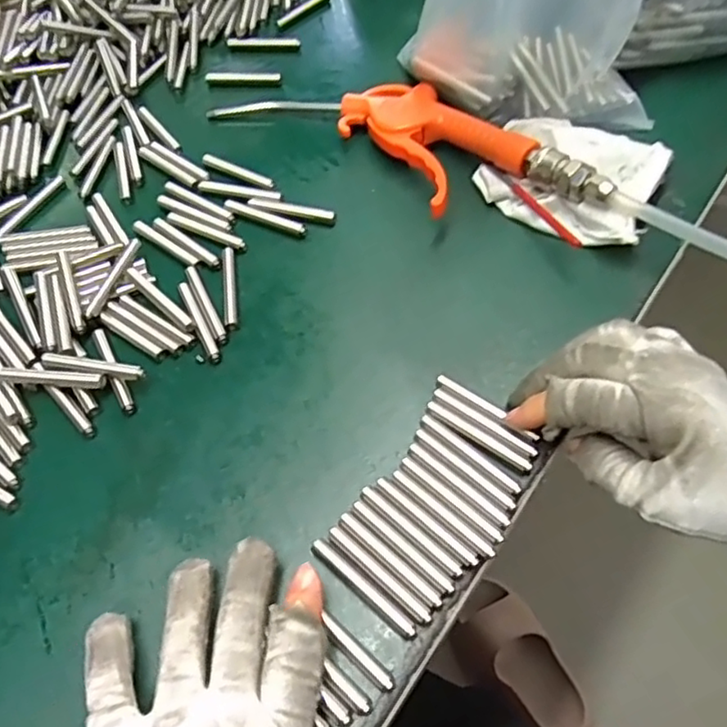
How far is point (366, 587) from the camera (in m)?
0.281
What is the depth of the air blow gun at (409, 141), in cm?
41.8
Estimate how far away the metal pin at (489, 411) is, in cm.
32.4
